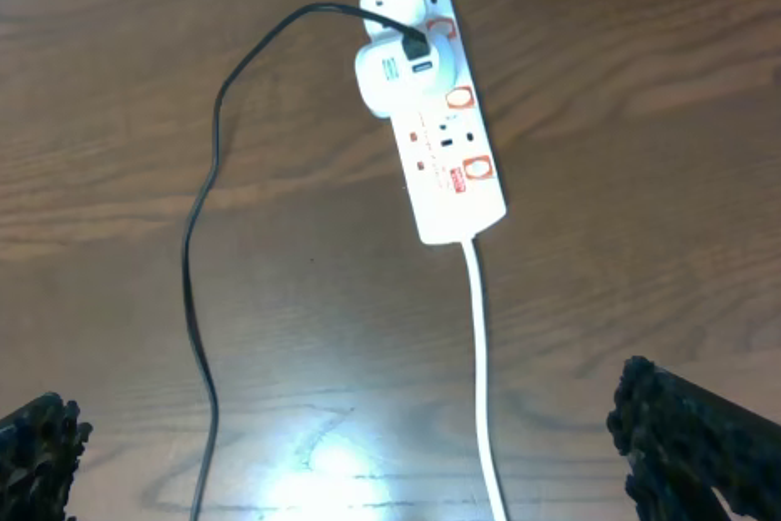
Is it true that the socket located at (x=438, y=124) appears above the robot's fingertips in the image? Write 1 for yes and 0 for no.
1
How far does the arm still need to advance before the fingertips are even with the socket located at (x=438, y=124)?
32 cm
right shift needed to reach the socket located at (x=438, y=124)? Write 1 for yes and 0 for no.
1
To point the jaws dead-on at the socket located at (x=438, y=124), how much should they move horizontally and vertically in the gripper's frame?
8 cm right, 3 cm down
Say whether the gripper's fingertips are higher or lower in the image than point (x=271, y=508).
higher
